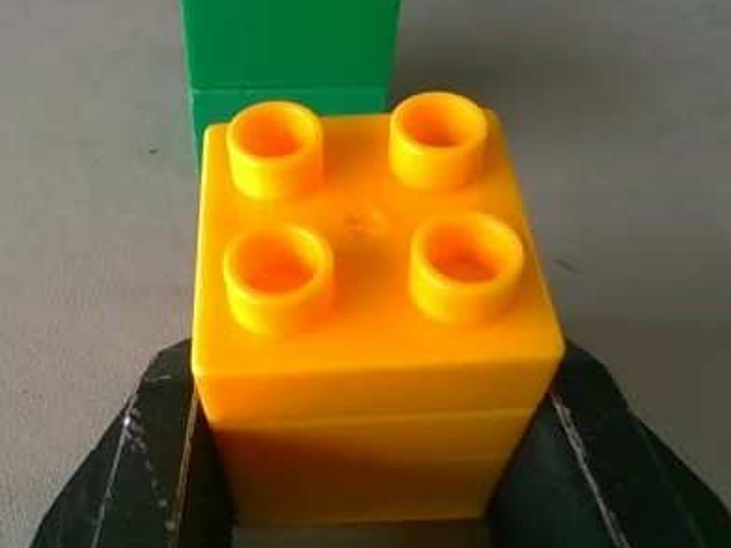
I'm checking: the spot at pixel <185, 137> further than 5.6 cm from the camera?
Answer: Yep.
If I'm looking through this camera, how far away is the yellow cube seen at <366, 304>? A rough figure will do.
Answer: 7 cm.
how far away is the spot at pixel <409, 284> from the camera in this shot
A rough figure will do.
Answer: 7 cm.
